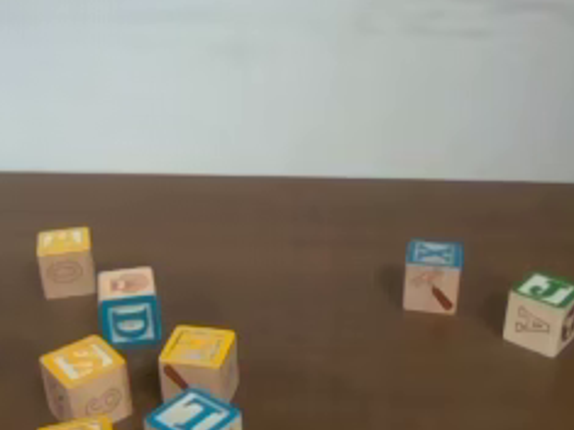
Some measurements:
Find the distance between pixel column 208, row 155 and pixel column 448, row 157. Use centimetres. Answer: 18.7
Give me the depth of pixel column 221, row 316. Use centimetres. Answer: 45.5
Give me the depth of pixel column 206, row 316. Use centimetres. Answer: 45.6
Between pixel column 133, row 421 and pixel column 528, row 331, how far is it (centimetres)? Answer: 21.0
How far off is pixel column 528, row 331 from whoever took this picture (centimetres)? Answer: 41.9
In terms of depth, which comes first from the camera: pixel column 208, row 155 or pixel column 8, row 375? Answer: pixel column 8, row 375
